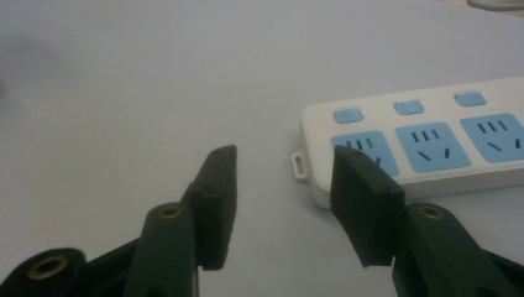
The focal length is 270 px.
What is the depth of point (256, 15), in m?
0.318
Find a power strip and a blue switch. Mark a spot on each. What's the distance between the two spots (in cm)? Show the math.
Power strip: at (441, 134), depth ≈ 16.8 cm
Blue switch: at (408, 108), depth ≈ 18.3 cm
Gap in the image plane ≈ 2.3 cm
Depth gap = 18.3 − 16.8 = 1.5 cm
Straight-line distance = √(gap in the image plane² + depth gap²) = √(2.3² + 1.5²) = 2.7 cm
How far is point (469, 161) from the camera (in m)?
0.156
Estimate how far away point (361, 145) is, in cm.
17.0
